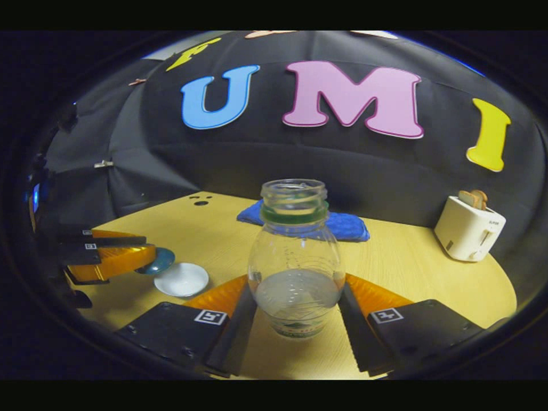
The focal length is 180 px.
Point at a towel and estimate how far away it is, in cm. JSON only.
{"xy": [347, 226], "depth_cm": 41.7}
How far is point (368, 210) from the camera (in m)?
0.52
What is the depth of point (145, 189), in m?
0.54
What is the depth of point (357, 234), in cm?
39.3
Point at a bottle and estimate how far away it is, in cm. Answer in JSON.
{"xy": [296, 278], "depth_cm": 9.5}
